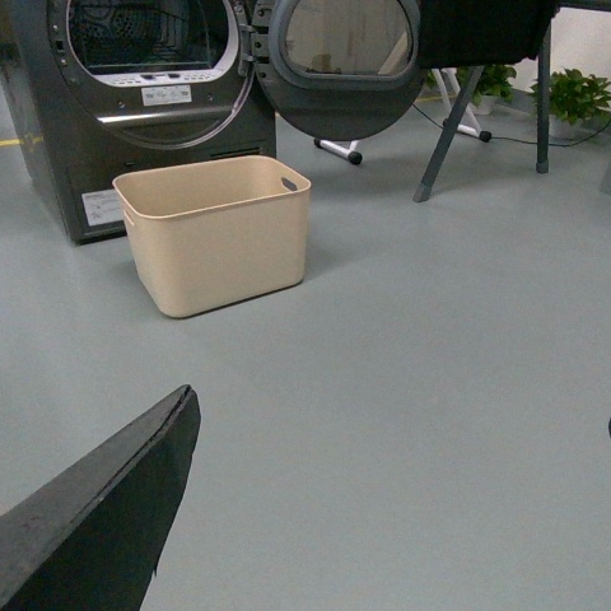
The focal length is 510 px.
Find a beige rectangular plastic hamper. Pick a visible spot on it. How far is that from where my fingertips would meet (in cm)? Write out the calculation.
Where the fingertips would meet: pixel (399, 420), depth ≈ 10.2 cm
Beige rectangular plastic hamper: pixel (217, 234), depth ≈ 100.9 cm
Ahead = object depth − fingertip depth = 100.9 − 10.2 = 90.7 cm
Right of the fingertips ≈ -28.2 cm
Down from the fingertips ≈ -17.7 cm
Total distance = √(ahead² + right² + down²) = √(90.7² + (-28.2)² + (-17.7)²) = 96.6 cm
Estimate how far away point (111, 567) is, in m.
0.073
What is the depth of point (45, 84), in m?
1.069
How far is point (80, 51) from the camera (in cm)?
122.9
